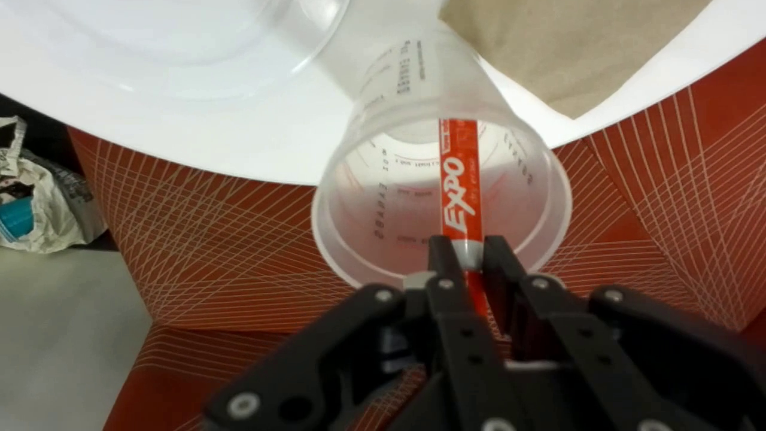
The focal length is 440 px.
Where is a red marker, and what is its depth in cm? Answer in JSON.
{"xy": [458, 130], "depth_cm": 17.6}
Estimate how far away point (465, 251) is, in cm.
16.5
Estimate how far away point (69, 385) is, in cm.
87.1
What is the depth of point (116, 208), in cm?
63.1
